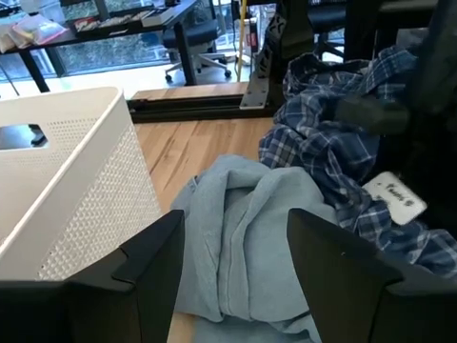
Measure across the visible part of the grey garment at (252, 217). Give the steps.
True span ≈ 14.9 cm
Edge pixels: (238, 317), (261, 164)
Span in the image = sqrt((261 - 238)^2 + (317 - 164)^2) = 155 px
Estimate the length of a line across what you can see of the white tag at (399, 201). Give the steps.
True span ≈ 4.9 cm
Edge pixels: (376, 176), (414, 217)
Span in the image = sqrt((414 - 376)^2 + (217 - 176)^2) = 56 px
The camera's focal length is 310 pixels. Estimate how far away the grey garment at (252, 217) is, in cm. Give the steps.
Distance from the camera = focal length * true span / span in the image = 310 * 14.9 / 155 = 29.8 cm
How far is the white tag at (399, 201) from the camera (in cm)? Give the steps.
Distance from the camera = focal length * true span / span in the image = 310 * 4.9 / 56 = 27.1 cm
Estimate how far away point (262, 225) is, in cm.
28.9
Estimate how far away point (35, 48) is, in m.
1.987
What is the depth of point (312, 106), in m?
0.365
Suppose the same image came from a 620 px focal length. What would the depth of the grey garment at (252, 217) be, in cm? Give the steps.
Distance from the camera = focal length * true span / span in the image = 620 * 14.9 / 155 = 59.6 cm
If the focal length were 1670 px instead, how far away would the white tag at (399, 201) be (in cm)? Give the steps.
Distance from the camera = focal length * true span / span in the image = 1670 * 4.9 / 56 = 146.1 cm
